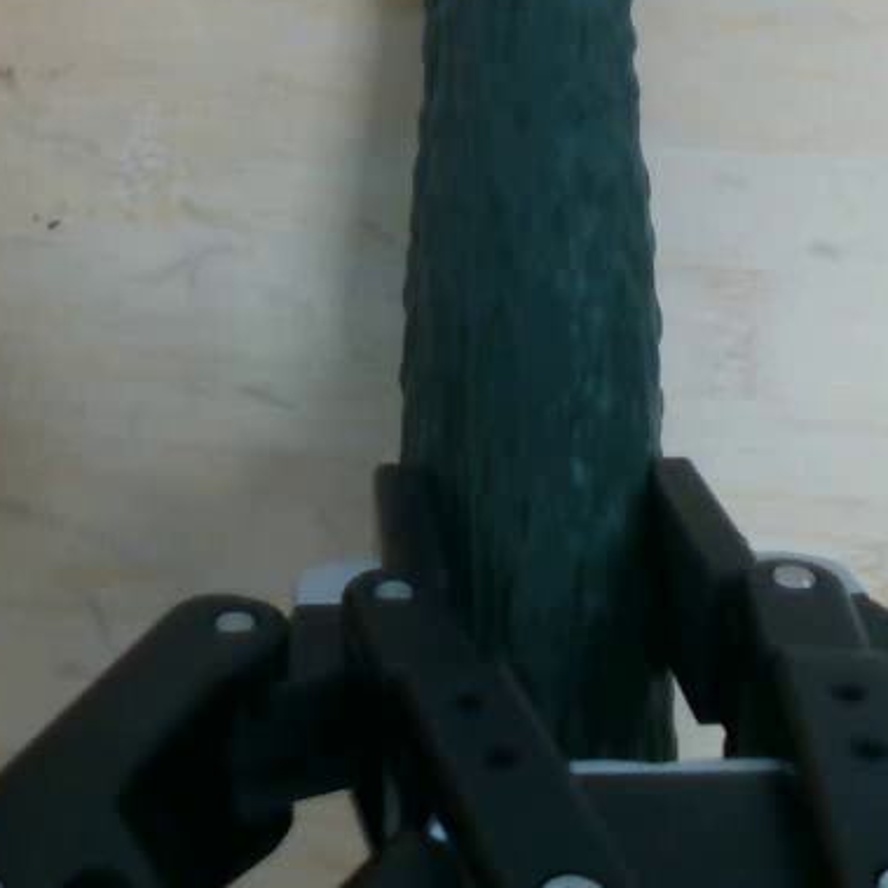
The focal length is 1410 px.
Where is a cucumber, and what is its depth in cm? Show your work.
Location: (533, 317)
Edge pixels: (405, 293), (651, 285)
Size in pixels = √((651 − 405)² + (293 − 285)²) = 246 px
Real size ≈ 3.4 cm
Depth = focal length × real size / size in pixels = 1410 × 3.4 / 246 = 19.5 cm
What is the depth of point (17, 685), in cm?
24.2
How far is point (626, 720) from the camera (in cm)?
17.2
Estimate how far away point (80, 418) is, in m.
0.25
